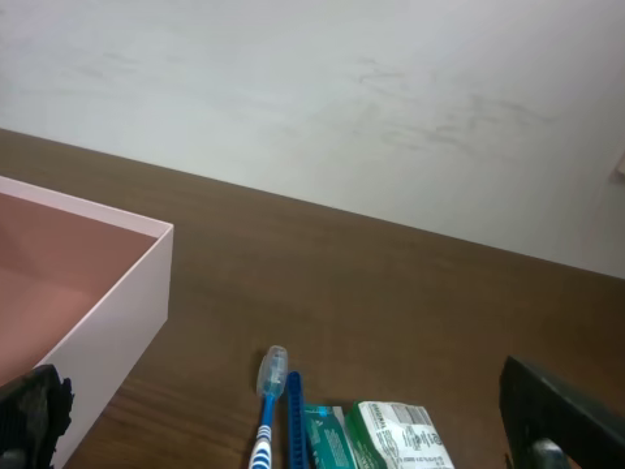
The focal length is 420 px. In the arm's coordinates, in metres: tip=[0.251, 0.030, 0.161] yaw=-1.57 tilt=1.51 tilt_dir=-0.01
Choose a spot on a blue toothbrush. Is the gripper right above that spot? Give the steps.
Blue toothbrush: pixel (274, 365)
Where the gripper would land: below the image
Error right in the image: about 0.033 m
Error up in the image: about 0.161 m
Image right, in the arm's axes = (cos(yaw), sin(yaw)) = (cos(-1.57), sin(-1.57)) = (0.001, -1.000)
Image up, in the arm's axes = (-sin(yaw), cos(yaw)) = (1.000, 0.001)
Move = error right * image right + error up * image up = 0.033 * (0.001, -1.000) + 0.161 * (1.000, 0.001) = (0.161, -0.033) m
Target = tip + move = (0.251, 0.030) + (0.161, -0.033) = (0.412, -0.003) m
Length of the move = sqrt(0.161^2 + (-0.033)^2) = 0.164 m
Lined up (within 0.02 m)? 0.164 >= 0.02, so no
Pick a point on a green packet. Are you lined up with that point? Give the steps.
Green packet: pixel (323, 417)
Where the gripper would land: below the image
Error right in the image: about 0.070 m
Error up in the image: about 0.131 m
Image right, in the arm's axes = (cos(yaw), sin(yaw)) = (cos(-1.57), sin(-1.57)) = (0.001, -1.000)
Image up, in the arm's axes = (-sin(yaw), cos(yaw)) = (1.000, 0.001)
Move = error right * image right + error up * image up = 0.070 * (0.001, -1.000) + 0.131 * (1.000, 0.001) = (0.131, -0.070) m
Target = tip + move = (0.251, 0.030) + (0.131, -0.070) = (0.382, -0.040) m
Length of the move = sqrt(0.131^2 + (-0.070)^2) = 0.149 m
Lined up (within 0.02 m)? 0.149 >= 0.02, so no
